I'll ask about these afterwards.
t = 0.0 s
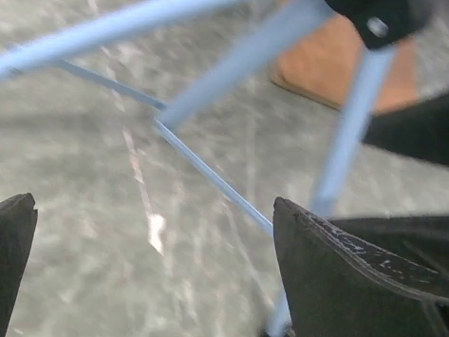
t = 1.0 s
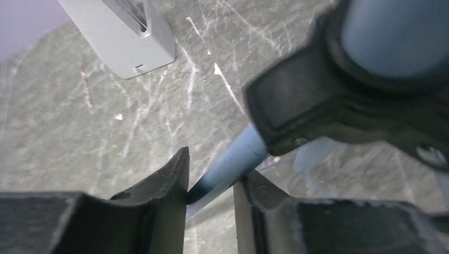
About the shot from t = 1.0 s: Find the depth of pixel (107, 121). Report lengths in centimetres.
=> 37.9cm
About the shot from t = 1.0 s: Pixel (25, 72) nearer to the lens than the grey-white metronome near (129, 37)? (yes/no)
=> no
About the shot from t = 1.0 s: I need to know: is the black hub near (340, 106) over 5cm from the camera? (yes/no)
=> yes
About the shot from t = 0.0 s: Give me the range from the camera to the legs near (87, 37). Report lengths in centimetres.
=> 18.2cm
